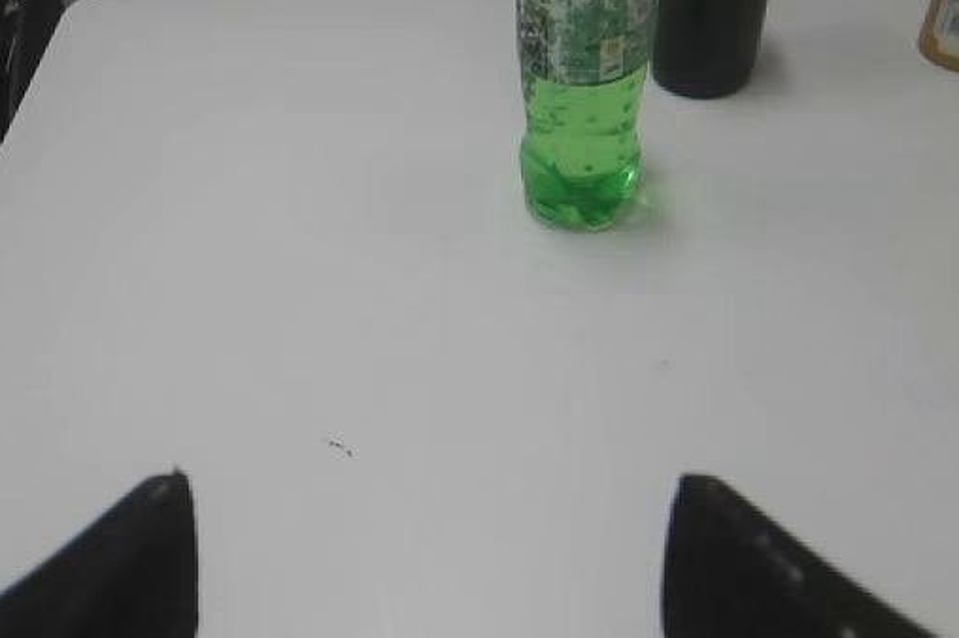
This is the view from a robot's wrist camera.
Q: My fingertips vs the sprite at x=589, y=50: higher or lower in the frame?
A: In the frame, the fingertips appear lower than the sprite at x=589, y=50.
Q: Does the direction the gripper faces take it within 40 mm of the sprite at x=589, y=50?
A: no
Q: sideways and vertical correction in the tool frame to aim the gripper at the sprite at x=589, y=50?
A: Move 7.1 cm to the right and 3.4 cm up.
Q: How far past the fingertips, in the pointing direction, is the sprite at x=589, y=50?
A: The sprite at x=589, y=50: 29.6 cm.
